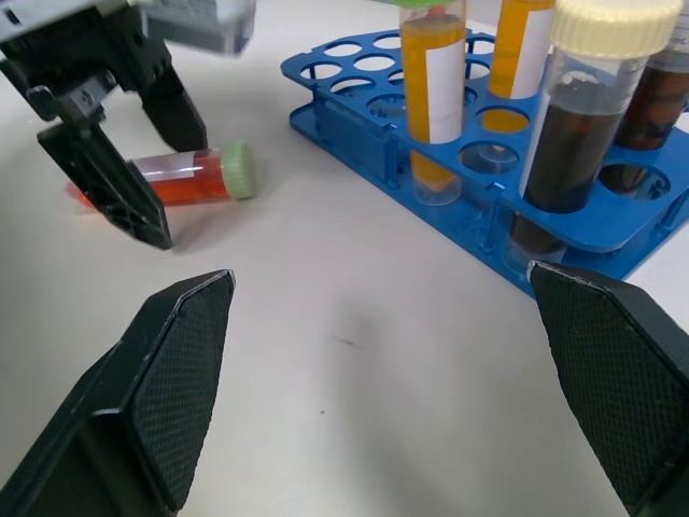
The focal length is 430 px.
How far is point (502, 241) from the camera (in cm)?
21.5
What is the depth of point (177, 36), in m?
0.172
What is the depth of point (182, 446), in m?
0.069
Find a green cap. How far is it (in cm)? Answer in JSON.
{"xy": [238, 175], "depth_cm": 25.3}
